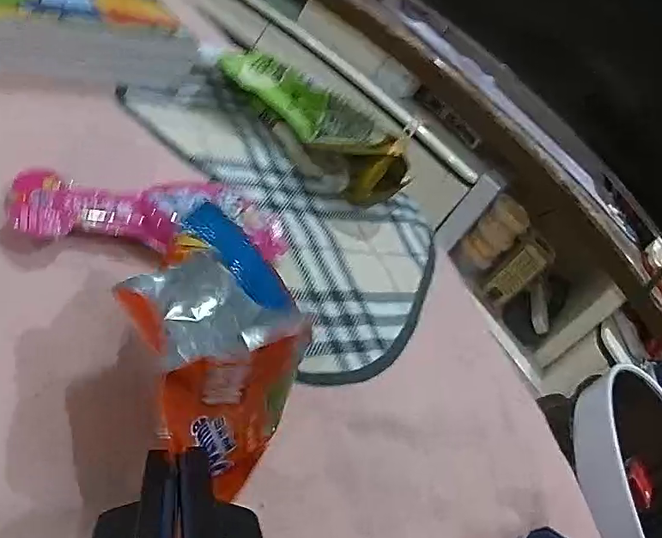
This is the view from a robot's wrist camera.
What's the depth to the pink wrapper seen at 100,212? 16.7cm.
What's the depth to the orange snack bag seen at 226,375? 11.9cm.
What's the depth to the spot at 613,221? 105.6cm.
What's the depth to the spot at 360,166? 26.5cm.
